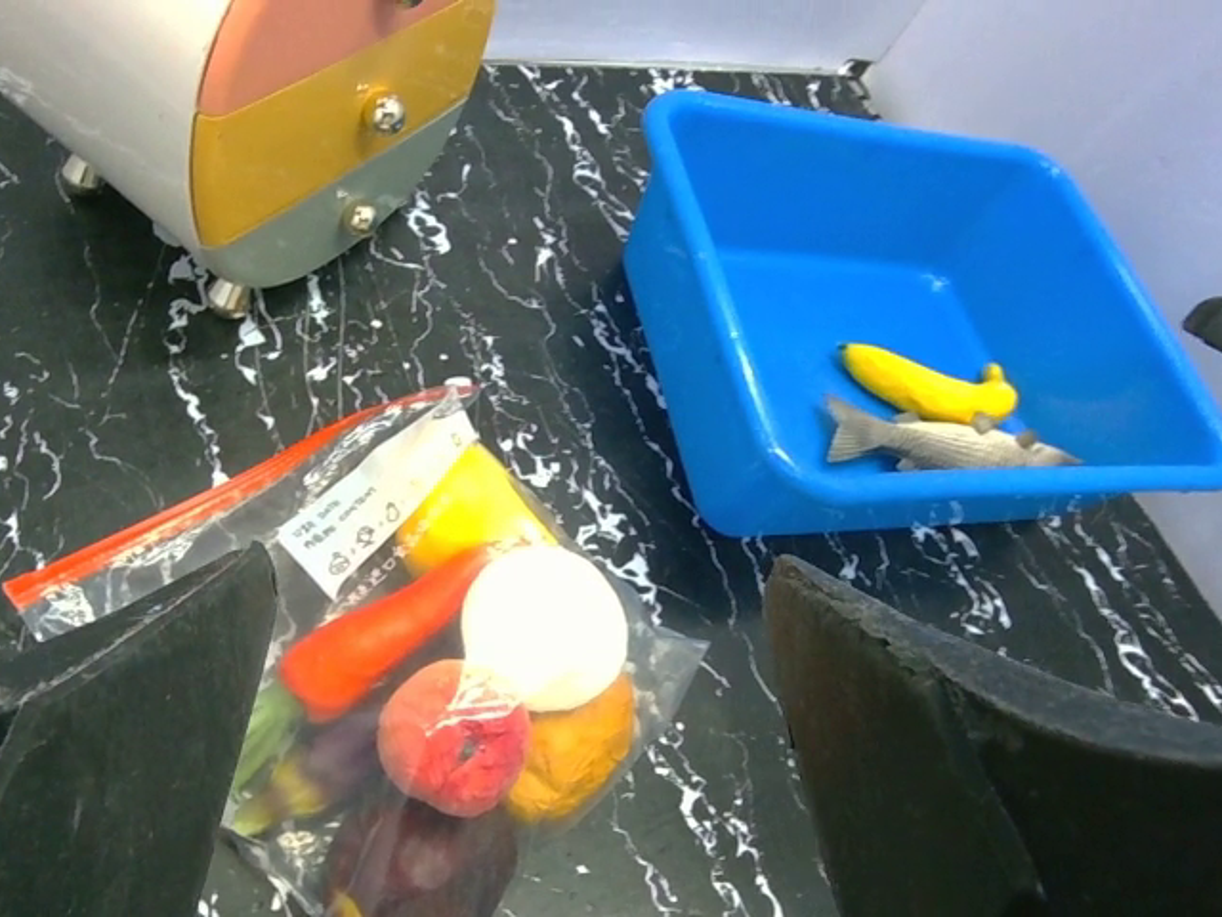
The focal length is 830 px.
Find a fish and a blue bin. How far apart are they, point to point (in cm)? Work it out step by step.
Fish: pixel (940, 446), depth: about 59.5 cm
Blue bin: pixel (915, 230), depth: about 69.9 cm
Difference in the image plane: about 18.9 cm
Depth difference = 69.9 - 59.5 = 10.4 cm
Straight-line distance = sqrt(difference in the image plane^2 + depth difference^2) = sqrt(18.9^2 + 10.4^2) = 21.6 cm
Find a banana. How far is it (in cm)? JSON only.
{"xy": [923, 388], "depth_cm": 62.5}
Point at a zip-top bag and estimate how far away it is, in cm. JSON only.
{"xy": [401, 633], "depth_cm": 38.0}
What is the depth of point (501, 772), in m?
0.340
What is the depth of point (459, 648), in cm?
38.0
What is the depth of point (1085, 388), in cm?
63.1
